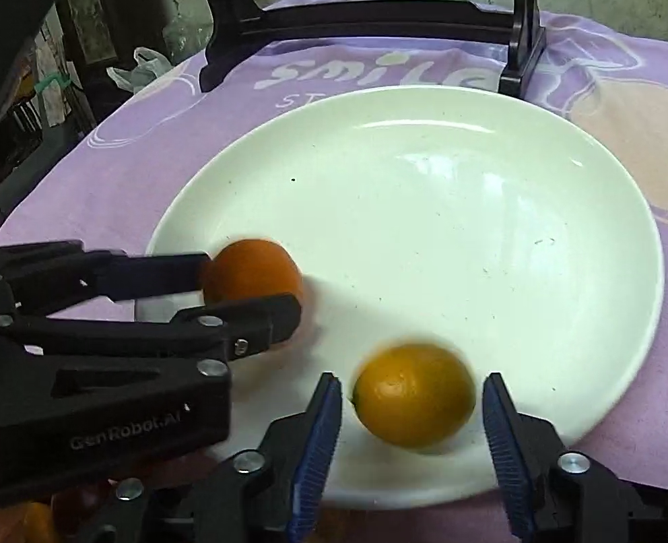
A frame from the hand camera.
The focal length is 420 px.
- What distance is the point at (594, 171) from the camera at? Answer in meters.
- About 0.183 meters
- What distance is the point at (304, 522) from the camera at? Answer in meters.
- About 0.067 meters
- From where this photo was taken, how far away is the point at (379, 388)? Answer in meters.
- About 0.119 meters
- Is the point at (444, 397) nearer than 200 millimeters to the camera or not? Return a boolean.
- True
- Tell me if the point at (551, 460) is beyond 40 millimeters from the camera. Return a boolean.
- True
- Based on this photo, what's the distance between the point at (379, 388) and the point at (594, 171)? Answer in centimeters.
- About 16.5 centimeters
